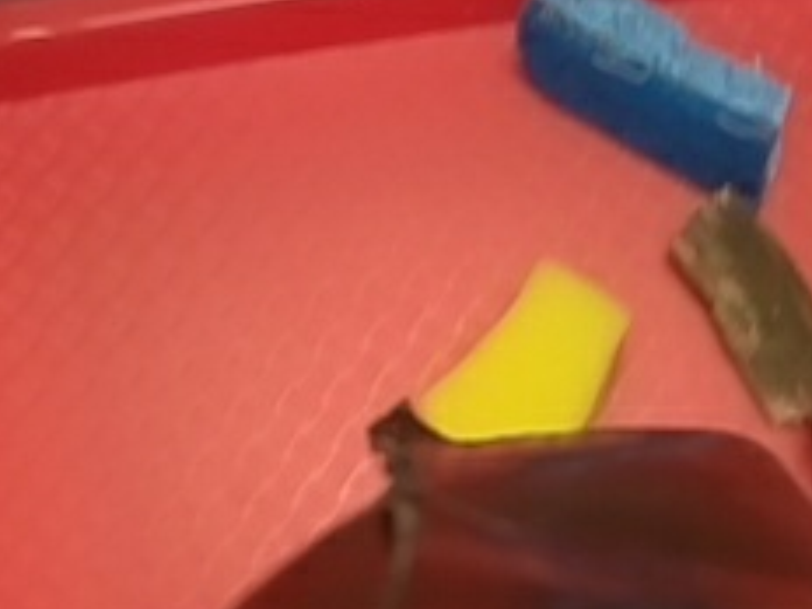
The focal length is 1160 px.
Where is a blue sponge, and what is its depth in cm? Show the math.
Position in the image: (607, 50)
Opposite edges: (526, 3), (775, 153)
Apparent size = √((775 - 526)² + (153 - 3)²) = 291 px
Real size ≈ 7.1 cm
Depth = focal length × real size / apparent size = 1160 × 7.1 / 291 = 28.3 cm
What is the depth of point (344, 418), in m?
0.293
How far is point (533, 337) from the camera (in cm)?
26.7
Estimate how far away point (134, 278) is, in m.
0.290
